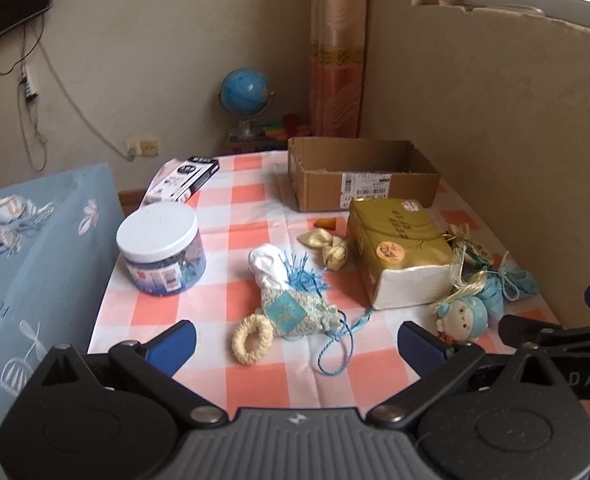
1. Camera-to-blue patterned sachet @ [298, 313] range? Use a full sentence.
The blue patterned sachet @ [298, 313] sits 283 mm from the camera.
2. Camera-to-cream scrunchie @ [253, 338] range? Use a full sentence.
The cream scrunchie @ [253, 338] sits 285 mm from the camera.
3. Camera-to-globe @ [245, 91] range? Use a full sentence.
The globe @ [245, 91] sits 1067 mm from the camera.
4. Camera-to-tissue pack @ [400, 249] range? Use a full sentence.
The tissue pack @ [400, 249] sits 305 mm from the camera.
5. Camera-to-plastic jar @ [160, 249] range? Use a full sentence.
The plastic jar @ [160, 249] sits 295 mm from the camera.
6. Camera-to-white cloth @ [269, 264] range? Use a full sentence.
The white cloth @ [269, 264] sits 321 mm from the camera.
